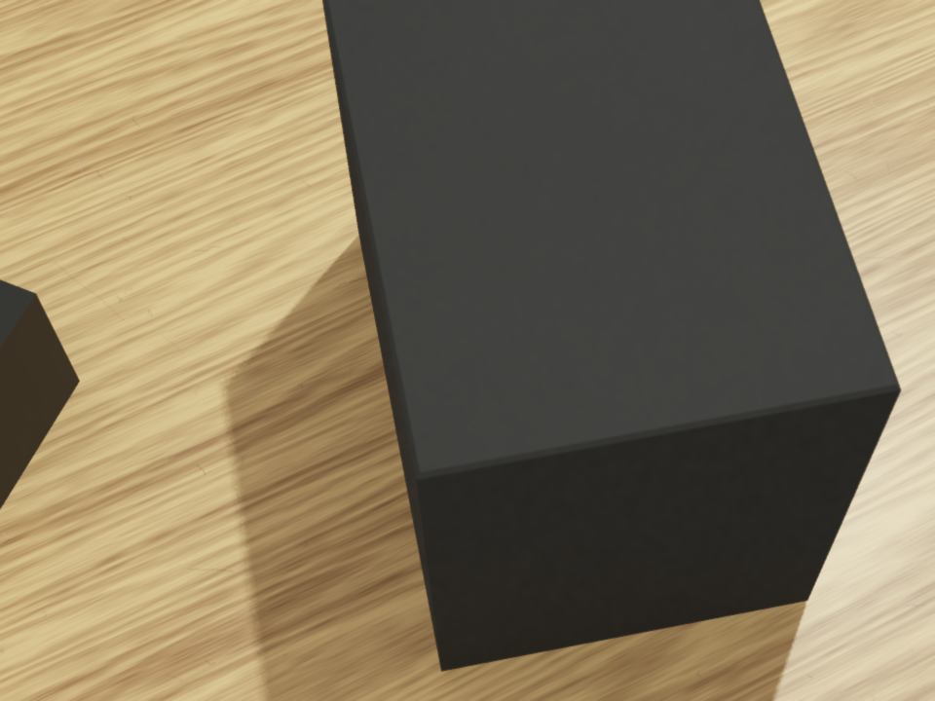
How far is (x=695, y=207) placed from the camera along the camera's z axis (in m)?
0.279

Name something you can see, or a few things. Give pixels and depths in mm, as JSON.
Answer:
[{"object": "box", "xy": [604, 313], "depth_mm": 269}]

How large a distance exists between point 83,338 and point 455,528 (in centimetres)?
14.3

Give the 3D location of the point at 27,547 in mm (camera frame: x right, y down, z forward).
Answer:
(-97, 43, 358)

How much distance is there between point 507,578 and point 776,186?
0.087 meters

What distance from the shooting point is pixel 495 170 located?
28.4 centimetres

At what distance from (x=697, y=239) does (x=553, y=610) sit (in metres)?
0.087

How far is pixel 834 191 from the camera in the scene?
1.307ft

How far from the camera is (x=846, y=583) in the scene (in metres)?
0.349

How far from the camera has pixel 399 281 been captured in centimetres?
27.3

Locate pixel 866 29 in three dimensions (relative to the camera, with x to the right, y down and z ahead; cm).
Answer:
(10.4, -8.3, 42.2)

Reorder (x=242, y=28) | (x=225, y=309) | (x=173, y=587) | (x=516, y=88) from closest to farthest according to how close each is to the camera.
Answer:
(x=516, y=88) < (x=173, y=587) < (x=225, y=309) < (x=242, y=28)

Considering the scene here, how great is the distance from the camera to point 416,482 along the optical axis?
0.258m

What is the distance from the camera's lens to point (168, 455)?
368 mm

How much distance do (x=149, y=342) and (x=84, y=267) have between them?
0.091 feet

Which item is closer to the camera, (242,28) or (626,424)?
(626,424)

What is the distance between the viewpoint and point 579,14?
301mm
